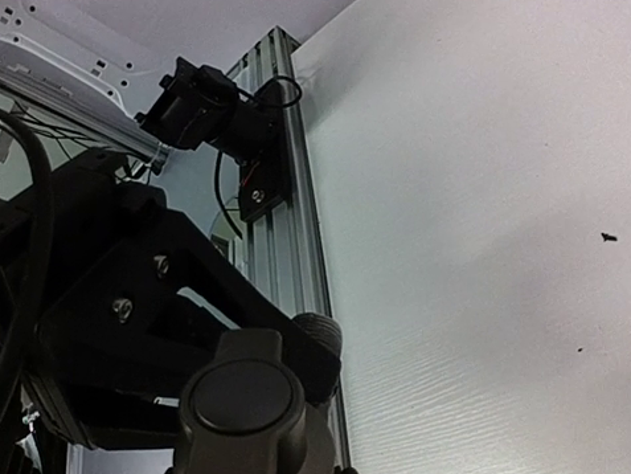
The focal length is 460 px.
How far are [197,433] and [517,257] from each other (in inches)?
10.49

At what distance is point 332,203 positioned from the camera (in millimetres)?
431

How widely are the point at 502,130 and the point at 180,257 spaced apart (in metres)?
0.276

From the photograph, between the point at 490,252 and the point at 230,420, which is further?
the point at 490,252

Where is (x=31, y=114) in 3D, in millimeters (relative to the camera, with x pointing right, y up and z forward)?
(-465, 209, 634)

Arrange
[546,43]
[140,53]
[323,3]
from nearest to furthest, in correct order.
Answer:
[546,43] < [140,53] < [323,3]

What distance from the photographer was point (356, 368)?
0.340m

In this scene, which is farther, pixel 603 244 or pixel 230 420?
pixel 603 244

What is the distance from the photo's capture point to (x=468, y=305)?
0.967ft

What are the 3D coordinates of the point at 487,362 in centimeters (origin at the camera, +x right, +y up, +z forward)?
(11.1, -7.8, 27.0)

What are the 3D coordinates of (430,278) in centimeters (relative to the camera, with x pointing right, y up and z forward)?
(8.4, -3.0, 32.5)

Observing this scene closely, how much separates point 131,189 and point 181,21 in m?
0.531

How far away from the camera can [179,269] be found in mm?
142

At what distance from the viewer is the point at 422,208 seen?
0.354 m

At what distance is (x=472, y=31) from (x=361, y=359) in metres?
0.309

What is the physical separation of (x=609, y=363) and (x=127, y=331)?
24.5cm

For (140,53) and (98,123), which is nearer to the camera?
(140,53)

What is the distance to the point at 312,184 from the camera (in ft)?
1.519

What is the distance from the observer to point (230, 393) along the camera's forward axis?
69 millimetres

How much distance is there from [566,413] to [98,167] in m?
0.262

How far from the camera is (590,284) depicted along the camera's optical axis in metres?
0.241

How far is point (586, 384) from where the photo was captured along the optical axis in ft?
0.722

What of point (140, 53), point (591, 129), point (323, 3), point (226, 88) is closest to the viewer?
point (591, 129)
